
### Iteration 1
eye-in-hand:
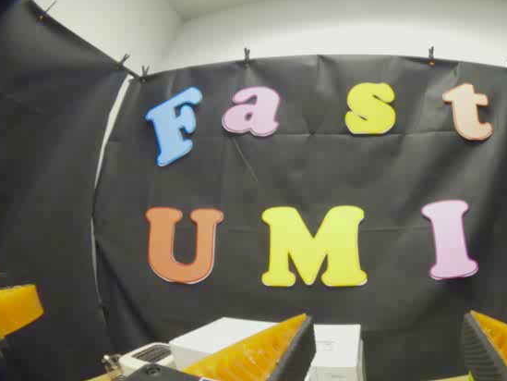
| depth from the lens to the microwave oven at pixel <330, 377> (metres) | 0.456 |
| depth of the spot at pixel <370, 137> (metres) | 1.026 |
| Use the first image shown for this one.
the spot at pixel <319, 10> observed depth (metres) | 1.771 |

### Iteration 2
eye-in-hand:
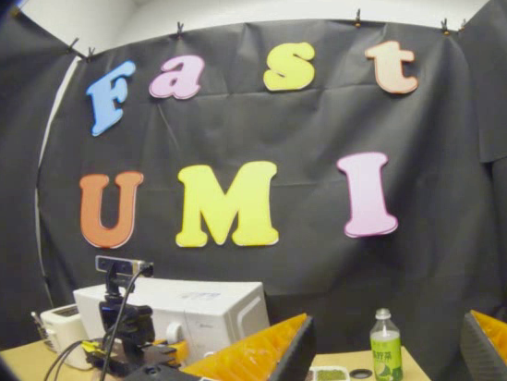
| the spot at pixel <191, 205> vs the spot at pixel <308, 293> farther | spot at pixel <191, 205> |

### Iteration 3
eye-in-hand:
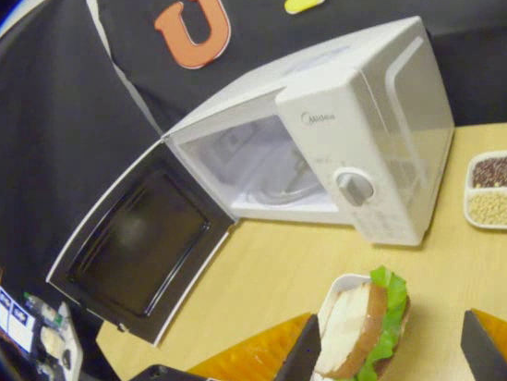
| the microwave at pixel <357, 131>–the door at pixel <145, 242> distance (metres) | 0.462 |
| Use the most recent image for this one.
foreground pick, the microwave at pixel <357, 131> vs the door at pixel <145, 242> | microwave |
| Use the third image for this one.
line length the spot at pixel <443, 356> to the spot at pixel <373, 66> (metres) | 0.330 |
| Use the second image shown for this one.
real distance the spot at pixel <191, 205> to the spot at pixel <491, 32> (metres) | 1.323 |
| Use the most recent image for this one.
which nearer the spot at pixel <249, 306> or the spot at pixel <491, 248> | spot at pixel <491, 248> |
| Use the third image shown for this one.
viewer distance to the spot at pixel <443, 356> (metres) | 0.197 |
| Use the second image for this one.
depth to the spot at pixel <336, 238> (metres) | 0.894 |
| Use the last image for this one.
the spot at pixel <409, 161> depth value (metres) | 0.284 |
